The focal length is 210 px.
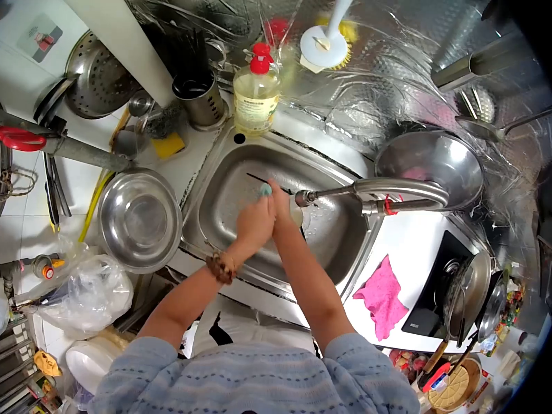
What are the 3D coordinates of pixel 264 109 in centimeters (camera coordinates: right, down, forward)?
(-2.2, -21.8, 43.8)

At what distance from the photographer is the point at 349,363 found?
220mm

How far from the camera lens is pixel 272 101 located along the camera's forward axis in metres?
0.41

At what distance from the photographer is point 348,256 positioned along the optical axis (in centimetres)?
66.8

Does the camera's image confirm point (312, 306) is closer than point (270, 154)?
Yes

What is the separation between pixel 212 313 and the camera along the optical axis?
57.8 centimetres

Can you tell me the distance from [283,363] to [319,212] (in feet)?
1.79

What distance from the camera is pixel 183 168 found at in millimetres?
532

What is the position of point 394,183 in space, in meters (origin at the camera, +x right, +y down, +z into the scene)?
(0.182, -0.035, 0.285)

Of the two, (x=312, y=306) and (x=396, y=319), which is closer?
(x=312, y=306)

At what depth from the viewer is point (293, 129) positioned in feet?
1.87

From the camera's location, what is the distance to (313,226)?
0.74m

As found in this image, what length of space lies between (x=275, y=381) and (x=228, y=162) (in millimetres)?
603

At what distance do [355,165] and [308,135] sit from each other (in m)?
0.16

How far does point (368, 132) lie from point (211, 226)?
20.71 inches

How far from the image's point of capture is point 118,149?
0.48 meters

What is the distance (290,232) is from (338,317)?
0.20m

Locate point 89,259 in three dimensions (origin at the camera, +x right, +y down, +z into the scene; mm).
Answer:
(-490, 145, 384)

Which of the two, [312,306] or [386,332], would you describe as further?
[386,332]

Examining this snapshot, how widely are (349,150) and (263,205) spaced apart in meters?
0.33

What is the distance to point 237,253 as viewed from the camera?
0.39 metres
